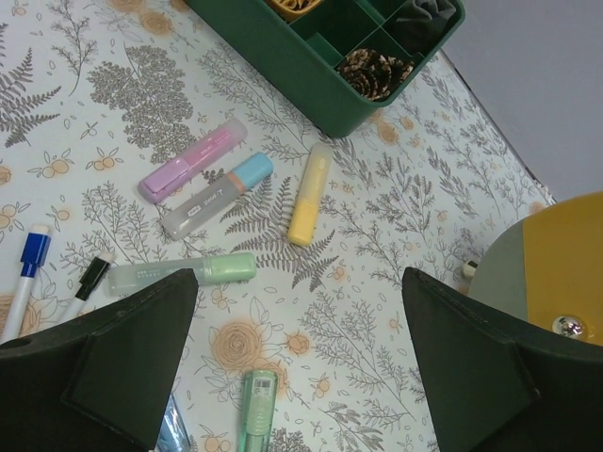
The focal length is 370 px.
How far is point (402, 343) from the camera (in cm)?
37.9
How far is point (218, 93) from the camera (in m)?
0.382
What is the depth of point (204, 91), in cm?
37.7
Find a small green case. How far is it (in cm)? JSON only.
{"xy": [298, 54], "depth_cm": 34.7}
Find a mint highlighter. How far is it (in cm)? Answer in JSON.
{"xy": [260, 381], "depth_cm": 30.6}
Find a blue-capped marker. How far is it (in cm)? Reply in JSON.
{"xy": [183, 220], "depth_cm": 32.1}
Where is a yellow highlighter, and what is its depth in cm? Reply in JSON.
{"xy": [304, 218], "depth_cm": 35.8}
